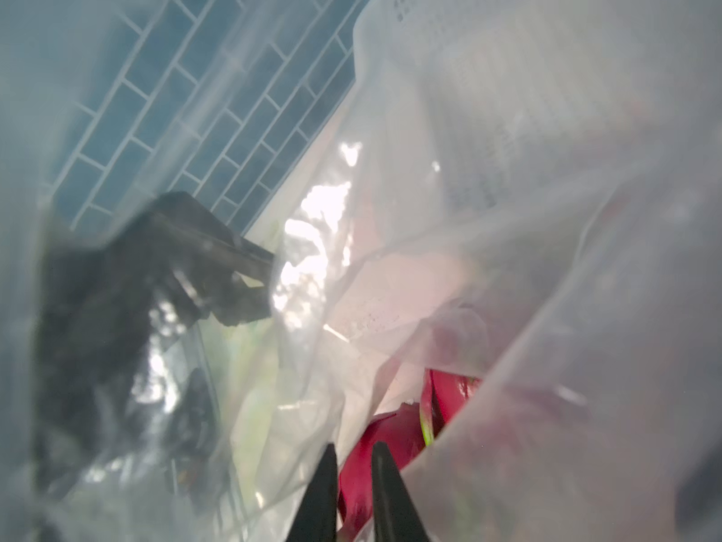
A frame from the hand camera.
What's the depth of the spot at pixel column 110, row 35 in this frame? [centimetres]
Depth: 39.4cm.
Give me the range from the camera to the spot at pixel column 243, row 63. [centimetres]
Looks like 49.5cm.
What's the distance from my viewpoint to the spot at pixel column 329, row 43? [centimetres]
Maybe 54.9cm.
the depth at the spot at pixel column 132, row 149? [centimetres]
46.7cm.
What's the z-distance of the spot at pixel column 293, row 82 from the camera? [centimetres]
I'd estimate 55.2cm.
